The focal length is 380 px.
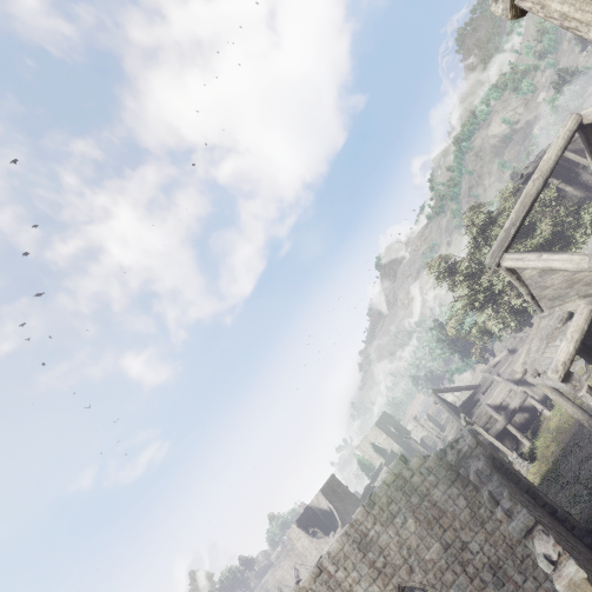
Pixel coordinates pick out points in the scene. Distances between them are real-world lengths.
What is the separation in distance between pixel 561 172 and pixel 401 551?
29.5 meters

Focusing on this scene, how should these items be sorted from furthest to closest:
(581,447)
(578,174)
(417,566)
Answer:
(578,174), (581,447), (417,566)

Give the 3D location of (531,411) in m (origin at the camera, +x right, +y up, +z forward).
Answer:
(16.72, -8.10, 25.31)

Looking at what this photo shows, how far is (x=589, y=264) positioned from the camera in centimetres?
780

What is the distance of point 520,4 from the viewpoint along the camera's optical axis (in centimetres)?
356

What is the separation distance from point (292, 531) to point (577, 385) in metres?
42.2

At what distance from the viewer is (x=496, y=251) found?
35.7ft

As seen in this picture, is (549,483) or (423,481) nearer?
(423,481)

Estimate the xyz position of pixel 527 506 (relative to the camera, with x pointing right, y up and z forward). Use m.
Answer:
(7.54, -6.78, 11.65)

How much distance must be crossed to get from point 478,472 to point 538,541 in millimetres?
2888

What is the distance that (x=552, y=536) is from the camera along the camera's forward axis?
10.4 m

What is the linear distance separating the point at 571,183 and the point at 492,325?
1485cm

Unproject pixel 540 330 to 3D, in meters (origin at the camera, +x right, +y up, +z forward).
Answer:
(9.47, -1.30, 13.70)

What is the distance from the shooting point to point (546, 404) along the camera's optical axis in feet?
81.6

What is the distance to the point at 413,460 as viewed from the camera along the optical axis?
1494 centimetres

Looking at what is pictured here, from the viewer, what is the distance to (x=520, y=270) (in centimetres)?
1083

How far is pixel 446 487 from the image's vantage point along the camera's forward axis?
14.4 m

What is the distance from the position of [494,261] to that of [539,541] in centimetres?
821

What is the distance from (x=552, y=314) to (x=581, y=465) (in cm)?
1017

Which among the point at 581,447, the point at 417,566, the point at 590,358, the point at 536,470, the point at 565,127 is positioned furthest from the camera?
the point at 536,470

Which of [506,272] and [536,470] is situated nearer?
[506,272]

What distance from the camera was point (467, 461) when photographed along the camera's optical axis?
45.7ft

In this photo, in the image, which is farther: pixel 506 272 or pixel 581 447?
pixel 581 447
